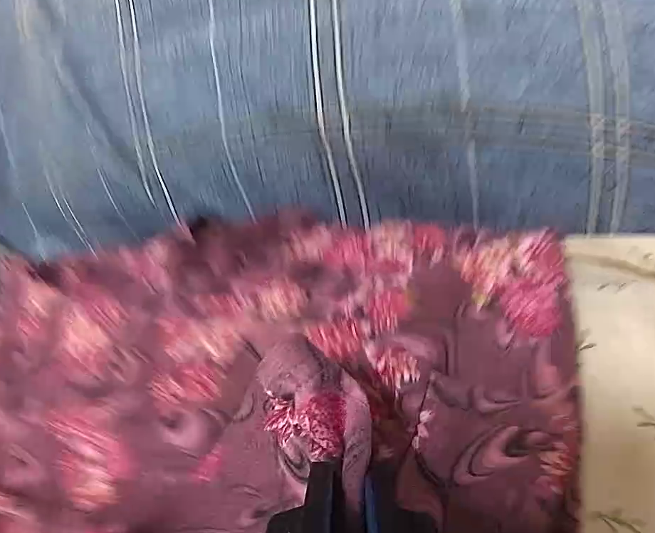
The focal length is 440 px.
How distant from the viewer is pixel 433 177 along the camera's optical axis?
24.8cm

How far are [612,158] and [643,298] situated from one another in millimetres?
78

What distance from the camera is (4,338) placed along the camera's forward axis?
10.45 inches

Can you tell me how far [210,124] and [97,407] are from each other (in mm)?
195

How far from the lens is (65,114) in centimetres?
32.4

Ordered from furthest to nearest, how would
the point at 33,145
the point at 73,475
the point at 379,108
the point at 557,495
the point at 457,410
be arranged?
the point at 33,145
the point at 379,108
the point at 73,475
the point at 457,410
the point at 557,495

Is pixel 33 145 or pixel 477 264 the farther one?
pixel 33 145

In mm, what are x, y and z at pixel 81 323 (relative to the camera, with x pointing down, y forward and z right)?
(30, 255, -162)

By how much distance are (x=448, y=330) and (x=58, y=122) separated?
1.207 ft

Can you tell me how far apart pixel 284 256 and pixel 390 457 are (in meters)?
0.133

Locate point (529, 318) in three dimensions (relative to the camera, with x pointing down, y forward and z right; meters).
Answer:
(0.019, 0.171, 0.085)

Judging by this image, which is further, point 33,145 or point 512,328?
point 33,145

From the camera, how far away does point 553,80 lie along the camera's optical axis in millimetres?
199

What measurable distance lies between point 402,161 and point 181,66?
16.8 centimetres

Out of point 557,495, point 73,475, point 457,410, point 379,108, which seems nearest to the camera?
point 557,495

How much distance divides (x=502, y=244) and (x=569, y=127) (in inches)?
3.22

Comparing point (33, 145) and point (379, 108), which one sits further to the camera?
point (33, 145)

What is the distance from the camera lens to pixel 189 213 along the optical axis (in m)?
0.322

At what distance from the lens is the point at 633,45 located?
0.171m

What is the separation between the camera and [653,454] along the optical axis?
12.5 cm

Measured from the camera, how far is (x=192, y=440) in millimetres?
174

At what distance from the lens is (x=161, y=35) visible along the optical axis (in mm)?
270

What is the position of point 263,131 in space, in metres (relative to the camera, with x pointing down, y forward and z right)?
(-0.089, 0.275, -0.041)
